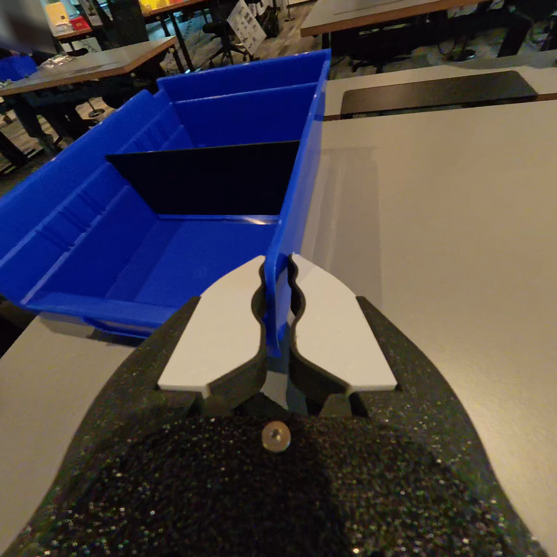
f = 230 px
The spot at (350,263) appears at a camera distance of 8.2 inches.
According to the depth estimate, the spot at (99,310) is 6.2 inches from the camera.
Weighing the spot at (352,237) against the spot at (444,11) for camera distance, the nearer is the spot at (352,237).
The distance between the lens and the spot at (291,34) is 162.9 inches.
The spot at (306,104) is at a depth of 10.7 inches.
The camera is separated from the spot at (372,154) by 11.7 inches.
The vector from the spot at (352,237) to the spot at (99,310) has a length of 8.4 inches.
